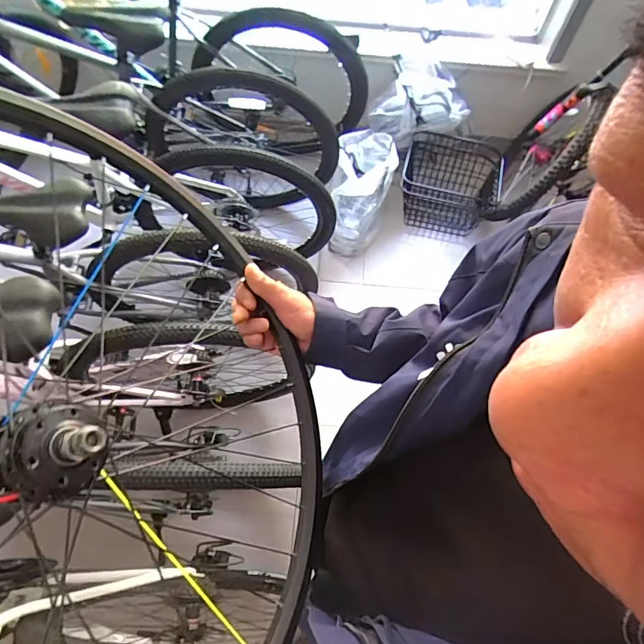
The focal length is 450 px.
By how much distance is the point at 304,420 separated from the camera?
527mm

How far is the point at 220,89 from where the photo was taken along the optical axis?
1334 millimetres

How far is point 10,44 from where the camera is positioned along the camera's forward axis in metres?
1.422

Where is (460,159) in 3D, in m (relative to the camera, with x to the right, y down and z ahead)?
(0.526, -0.621, 1.710)

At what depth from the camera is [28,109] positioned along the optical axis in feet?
1.213

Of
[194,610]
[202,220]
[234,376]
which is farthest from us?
[234,376]

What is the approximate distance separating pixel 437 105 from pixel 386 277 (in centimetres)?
63.3

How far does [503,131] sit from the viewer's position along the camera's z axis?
68.81 inches

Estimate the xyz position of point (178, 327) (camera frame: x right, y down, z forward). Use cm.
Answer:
(-29.7, 1.2, 92.9)

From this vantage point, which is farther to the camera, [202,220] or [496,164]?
[496,164]

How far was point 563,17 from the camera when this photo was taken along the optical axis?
56.45 inches

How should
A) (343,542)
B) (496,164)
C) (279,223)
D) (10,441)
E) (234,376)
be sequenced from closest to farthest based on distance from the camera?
(10,441) → (343,542) → (234,376) → (279,223) → (496,164)

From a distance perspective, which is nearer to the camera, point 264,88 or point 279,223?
point 264,88

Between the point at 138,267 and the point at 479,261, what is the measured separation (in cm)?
97.8

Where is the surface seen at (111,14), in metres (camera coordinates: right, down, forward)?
(-0.515, -0.753, 1.104)

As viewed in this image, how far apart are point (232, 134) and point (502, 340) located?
4.642 feet

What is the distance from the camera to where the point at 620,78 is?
1319 millimetres

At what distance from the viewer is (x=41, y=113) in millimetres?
378

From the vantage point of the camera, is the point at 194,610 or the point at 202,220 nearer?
the point at 202,220

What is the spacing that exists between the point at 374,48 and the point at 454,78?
0.982 ft

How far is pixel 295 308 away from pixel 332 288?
4.018ft

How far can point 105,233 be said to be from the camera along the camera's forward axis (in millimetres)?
1457

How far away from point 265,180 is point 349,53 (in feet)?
1.654
